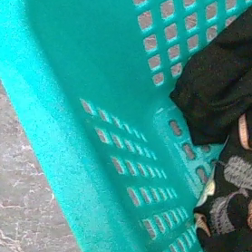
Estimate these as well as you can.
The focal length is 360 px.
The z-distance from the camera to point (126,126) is 144 mm.
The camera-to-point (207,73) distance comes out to 160 mm.
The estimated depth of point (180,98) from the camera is 170 mm.
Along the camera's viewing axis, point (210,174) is 161 mm out.
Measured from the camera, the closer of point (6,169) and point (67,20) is point (67,20).
